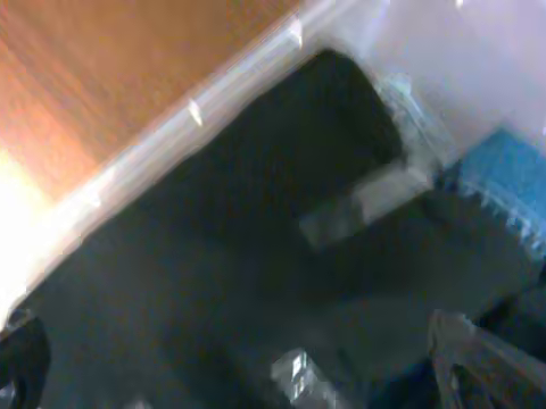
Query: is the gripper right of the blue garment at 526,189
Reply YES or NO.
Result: NO
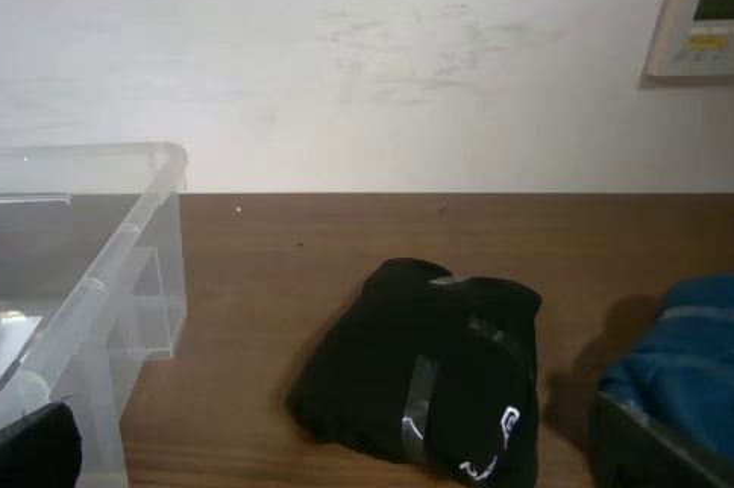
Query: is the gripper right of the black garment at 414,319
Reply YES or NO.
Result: NO
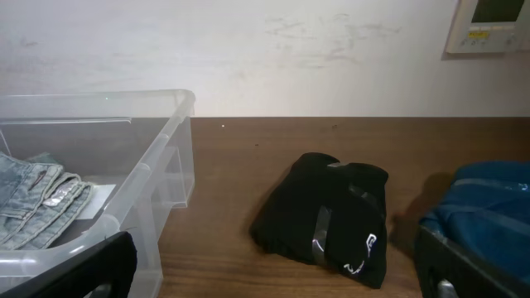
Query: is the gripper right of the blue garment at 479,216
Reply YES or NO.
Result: NO
